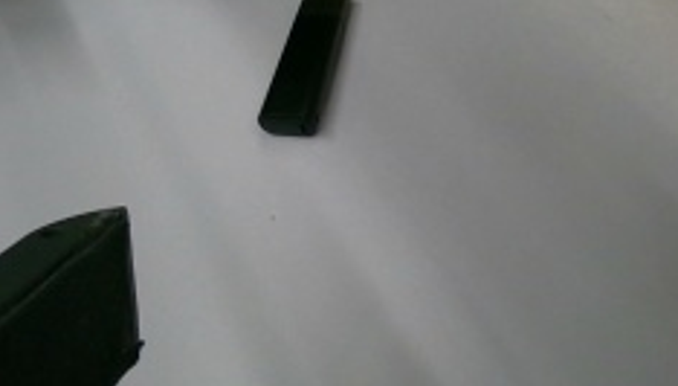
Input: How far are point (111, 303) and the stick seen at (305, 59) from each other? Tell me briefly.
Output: Close to 136 millimetres.
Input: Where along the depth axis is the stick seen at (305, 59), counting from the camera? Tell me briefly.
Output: Depth: 204 millimetres.
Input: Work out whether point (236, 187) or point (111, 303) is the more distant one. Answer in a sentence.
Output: It's point (236, 187).
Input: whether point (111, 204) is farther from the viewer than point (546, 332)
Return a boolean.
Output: true
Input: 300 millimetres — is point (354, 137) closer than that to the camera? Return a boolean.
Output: true
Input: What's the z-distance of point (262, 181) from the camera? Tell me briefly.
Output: About 193 millimetres.
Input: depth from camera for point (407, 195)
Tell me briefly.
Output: Maybe 181 millimetres.
